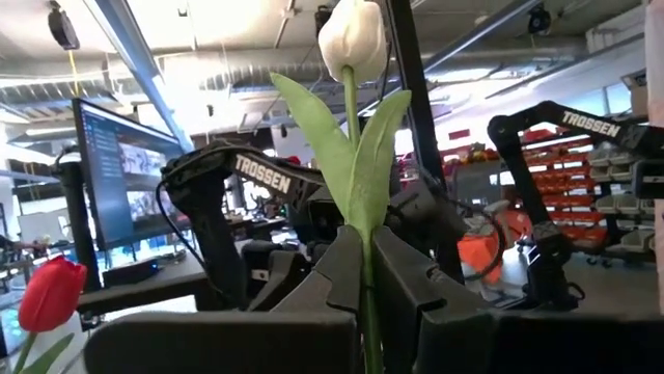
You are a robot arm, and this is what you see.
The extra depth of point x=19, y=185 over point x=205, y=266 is 4.0 m.
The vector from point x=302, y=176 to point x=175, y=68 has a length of 4.1 m.
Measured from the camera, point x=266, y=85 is 4.3 m away.
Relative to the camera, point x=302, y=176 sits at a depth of 0.4 m.
